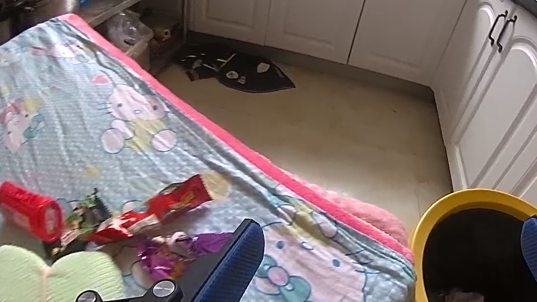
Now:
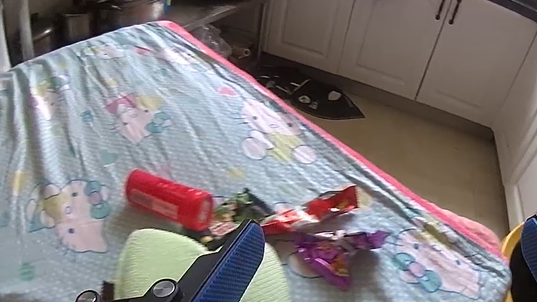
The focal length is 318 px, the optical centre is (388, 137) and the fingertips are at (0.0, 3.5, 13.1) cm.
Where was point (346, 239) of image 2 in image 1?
[179, 244]
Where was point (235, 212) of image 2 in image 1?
[82, 218]
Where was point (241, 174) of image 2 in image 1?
[96, 172]
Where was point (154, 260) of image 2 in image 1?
[4, 279]
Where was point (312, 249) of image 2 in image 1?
[153, 257]
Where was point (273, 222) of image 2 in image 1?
[108, 227]
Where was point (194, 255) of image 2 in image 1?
[34, 271]
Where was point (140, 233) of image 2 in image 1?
[0, 250]
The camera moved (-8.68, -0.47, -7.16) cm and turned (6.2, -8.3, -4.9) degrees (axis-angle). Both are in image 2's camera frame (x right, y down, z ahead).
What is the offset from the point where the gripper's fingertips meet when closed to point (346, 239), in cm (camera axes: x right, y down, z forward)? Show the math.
Same point in image 1: (179, 244)
Lens distortion: too large to triangulate
Depth by eye: about 25.3 cm
Right of the camera: about -3.5 cm
Down from the camera: about 8.5 cm
From the fingertips = (right, down, depth) - fingertips = (-3.5, 8.5, 25.3) - (0.0, 3.5, 13.1) = (-3.5, 5.0, 12.2) cm
Would closing now pinch that exact spot? no
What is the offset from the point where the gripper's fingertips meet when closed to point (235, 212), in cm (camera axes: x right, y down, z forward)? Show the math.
Same point in image 1: (82, 218)
Lens distortion: too large to triangulate
Depth by eye: about 25.3 cm
Right of the camera: about -13.5 cm
Down from the camera: about 6.7 cm
From the fingertips = (right, down, depth) - fingertips = (-13.5, 6.7, 25.3) - (0.0, 3.5, 13.1) = (-13.5, 3.2, 12.2) cm
Would closing now pinch that exact spot? no
